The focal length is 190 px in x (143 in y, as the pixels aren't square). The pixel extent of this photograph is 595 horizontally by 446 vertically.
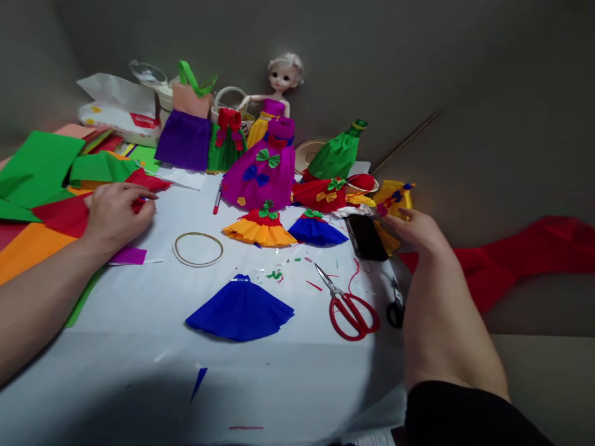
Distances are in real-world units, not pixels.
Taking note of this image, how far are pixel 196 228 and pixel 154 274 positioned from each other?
0.403ft

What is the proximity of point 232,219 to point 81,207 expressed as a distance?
24.6cm

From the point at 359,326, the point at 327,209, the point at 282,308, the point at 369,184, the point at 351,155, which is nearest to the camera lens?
the point at 282,308

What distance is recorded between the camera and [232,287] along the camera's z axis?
28.5 cm

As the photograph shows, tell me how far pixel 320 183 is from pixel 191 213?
298 millimetres

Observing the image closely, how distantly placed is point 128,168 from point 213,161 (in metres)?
0.175

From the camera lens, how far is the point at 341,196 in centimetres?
50.0

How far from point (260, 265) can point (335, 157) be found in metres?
0.350

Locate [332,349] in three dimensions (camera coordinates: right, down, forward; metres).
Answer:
(0.052, 0.258, 0.307)

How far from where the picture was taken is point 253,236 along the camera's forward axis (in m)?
0.365

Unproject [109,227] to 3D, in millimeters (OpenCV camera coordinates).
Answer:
(-253, 8, 225)

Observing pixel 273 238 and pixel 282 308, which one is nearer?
pixel 282 308

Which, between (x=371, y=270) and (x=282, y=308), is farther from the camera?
(x=371, y=270)

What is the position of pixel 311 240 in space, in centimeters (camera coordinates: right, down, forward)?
(2.7, 4.9, 41.6)

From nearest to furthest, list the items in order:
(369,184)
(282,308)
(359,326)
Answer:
(282,308)
(359,326)
(369,184)

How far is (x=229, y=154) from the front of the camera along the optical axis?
446mm

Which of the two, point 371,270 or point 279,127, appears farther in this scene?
point 371,270

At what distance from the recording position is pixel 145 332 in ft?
0.722

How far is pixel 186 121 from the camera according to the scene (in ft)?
1.220

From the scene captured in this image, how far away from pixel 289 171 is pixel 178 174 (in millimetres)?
255

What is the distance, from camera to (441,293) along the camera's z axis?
30.0 cm

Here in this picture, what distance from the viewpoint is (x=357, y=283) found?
416 mm

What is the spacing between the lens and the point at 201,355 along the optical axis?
9.21 inches
